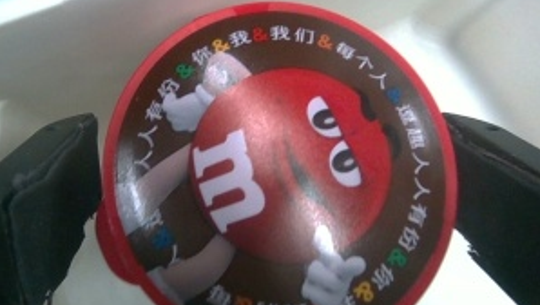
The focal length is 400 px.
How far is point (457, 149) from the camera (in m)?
0.08
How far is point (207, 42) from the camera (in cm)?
7.5
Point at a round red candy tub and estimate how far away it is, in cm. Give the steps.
Pixel: (274, 166)
Opposite edges: (104, 164), (453, 164)
Apparent size = 453 - 104 = 349 px
Actual size ≈ 6.4 cm
Depth = focal length * actual size / apparent size = 400 * 6.4 / 349 = 7.3 cm
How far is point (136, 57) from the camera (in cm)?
9.9
